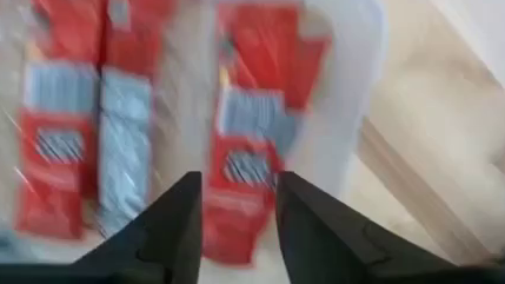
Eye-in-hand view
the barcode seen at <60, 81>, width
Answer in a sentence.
It's about 1 inch across.

